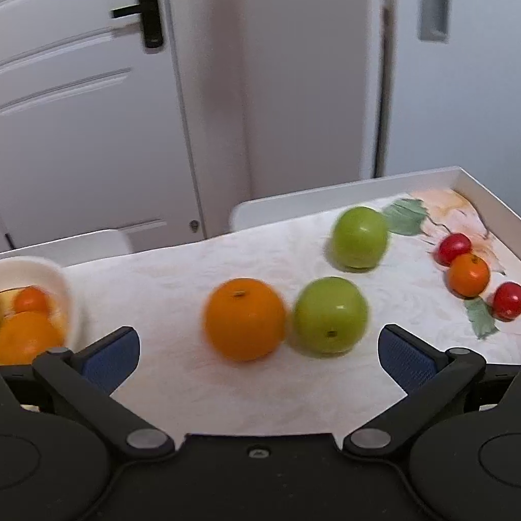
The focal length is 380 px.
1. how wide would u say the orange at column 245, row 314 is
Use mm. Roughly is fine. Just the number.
57
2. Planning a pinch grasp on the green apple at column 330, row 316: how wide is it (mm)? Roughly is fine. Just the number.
51
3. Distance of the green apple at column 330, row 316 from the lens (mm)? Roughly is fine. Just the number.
245
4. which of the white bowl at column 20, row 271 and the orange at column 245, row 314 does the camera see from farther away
white bowl
